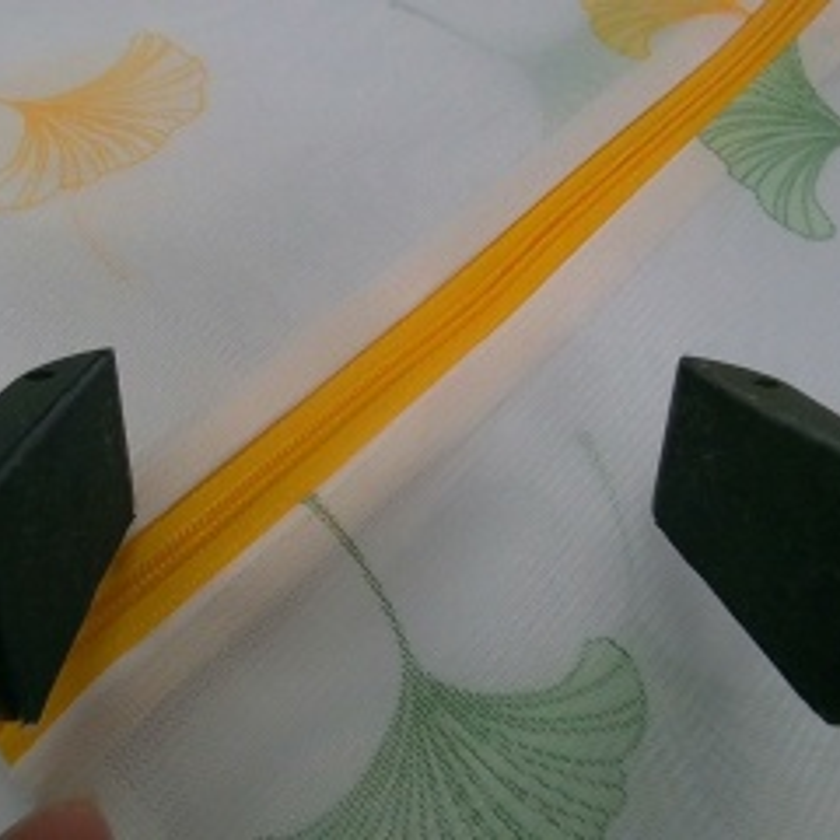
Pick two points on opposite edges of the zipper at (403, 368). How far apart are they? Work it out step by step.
Actual size ≈ 1.2 cm
Endpoints: (378, 340), (423, 390)
Size in pixels = √((423 − 378)² + (390 − 340)²) = 67 px
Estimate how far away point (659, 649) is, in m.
0.109
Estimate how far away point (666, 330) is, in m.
0.133
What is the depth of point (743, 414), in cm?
8.4
